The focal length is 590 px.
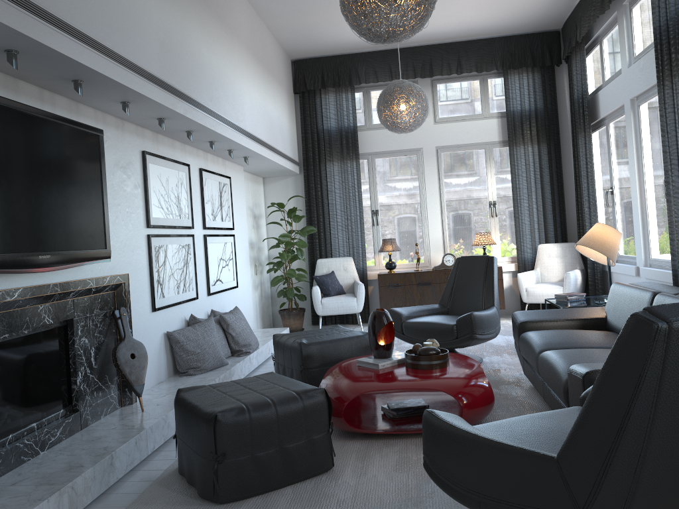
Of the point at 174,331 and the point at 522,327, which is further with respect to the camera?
the point at 174,331

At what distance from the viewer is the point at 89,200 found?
10.0ft

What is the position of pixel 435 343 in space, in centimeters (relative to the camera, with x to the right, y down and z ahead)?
(53, 63, 328)

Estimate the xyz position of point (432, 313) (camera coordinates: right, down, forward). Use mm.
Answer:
(774, 683, 4880)

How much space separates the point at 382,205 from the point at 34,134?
16.4 ft

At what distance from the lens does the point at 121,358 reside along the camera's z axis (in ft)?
10.7

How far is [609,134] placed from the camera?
5871 mm

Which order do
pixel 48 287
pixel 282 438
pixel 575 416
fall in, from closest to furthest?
pixel 575 416 → pixel 282 438 → pixel 48 287

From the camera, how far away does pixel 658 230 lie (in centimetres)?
491

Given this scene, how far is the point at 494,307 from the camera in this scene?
4.58 m

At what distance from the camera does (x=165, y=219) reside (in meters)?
4.21

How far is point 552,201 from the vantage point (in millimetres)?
6826

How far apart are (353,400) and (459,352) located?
132 cm

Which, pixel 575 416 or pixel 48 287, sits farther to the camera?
pixel 48 287

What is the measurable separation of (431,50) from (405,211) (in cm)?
196

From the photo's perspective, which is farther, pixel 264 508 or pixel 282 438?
pixel 282 438

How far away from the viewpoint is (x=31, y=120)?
8.68 ft

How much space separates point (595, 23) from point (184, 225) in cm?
452

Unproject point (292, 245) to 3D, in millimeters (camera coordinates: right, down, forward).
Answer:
(-520, 163, 6539)

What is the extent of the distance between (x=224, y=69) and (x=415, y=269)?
11.8 feet

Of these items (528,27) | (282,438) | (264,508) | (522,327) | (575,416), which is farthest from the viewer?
(528,27)

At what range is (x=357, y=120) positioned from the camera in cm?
731

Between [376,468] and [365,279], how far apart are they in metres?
4.55
